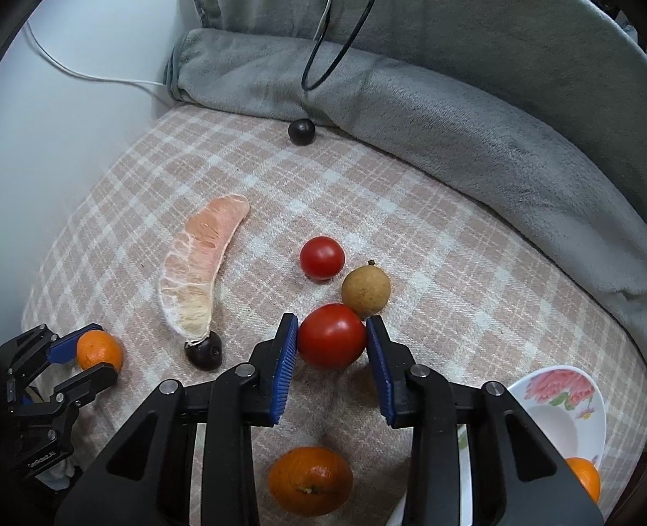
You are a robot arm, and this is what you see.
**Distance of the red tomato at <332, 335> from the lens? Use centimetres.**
About 11.2 cm

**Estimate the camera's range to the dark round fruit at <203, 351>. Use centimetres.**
About 12.2 cm

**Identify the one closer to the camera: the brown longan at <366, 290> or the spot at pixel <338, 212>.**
The brown longan at <366, 290>

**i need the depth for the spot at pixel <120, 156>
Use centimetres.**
About 22.9 cm

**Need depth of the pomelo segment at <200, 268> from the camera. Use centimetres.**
About 14.3 cm

